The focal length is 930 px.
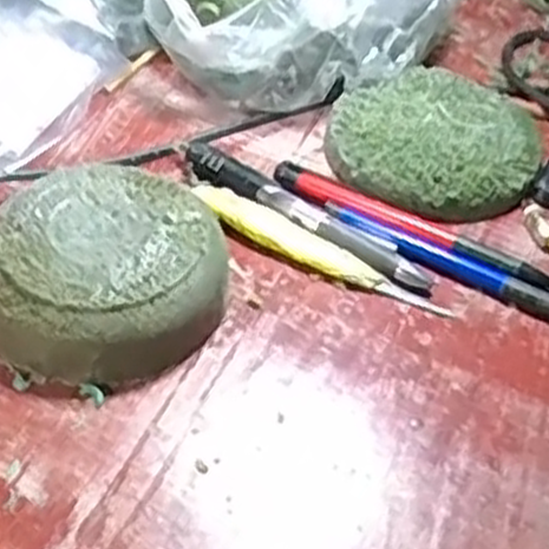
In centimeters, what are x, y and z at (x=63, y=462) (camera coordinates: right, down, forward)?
(-7.9, 7.1, 34.7)

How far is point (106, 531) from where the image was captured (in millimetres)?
329

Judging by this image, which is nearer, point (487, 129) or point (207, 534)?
point (207, 534)

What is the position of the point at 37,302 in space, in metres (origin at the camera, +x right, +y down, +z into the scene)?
(-0.094, 0.011, 0.361)

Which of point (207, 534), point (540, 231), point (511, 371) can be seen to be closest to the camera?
point (207, 534)

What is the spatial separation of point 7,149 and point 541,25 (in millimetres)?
345

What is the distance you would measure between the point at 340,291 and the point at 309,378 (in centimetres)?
5.4

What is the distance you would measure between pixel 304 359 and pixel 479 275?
95 mm

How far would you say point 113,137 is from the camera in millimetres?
490

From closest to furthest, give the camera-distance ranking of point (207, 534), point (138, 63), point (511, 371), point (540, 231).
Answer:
point (207, 534) → point (511, 371) → point (540, 231) → point (138, 63)

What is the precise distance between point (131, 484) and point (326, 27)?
251 mm

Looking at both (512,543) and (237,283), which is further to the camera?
(237,283)

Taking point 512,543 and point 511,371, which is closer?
point 512,543

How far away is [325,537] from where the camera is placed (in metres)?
0.33

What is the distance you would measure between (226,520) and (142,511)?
0.03 m

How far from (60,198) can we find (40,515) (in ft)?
0.45

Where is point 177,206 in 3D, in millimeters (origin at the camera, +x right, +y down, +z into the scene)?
(-42, -30, 401)

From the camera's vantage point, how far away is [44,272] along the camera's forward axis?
36.7 cm

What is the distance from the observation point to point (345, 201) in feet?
1.49

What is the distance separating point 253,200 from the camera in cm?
44.5

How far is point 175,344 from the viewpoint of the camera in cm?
37.7

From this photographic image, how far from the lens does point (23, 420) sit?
35.8 centimetres

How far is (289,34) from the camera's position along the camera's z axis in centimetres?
46.6
